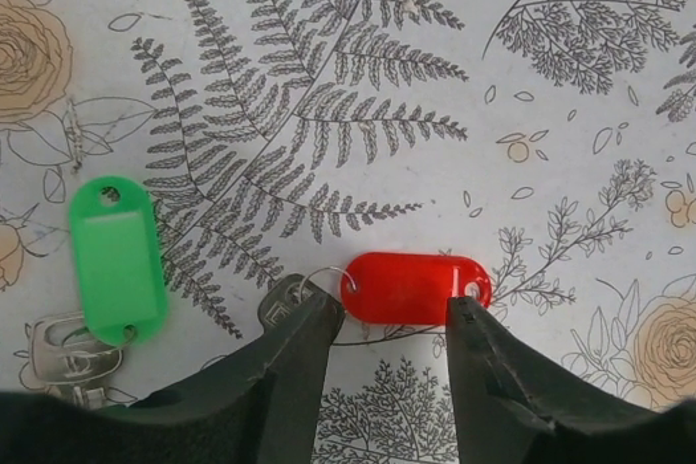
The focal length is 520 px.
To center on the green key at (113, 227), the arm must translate left.
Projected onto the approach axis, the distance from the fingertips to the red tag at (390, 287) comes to 1.0 centimeters.
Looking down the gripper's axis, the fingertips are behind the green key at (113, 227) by 1.5 centimeters.
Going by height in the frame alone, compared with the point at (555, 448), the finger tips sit higher.
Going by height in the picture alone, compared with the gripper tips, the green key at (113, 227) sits higher.
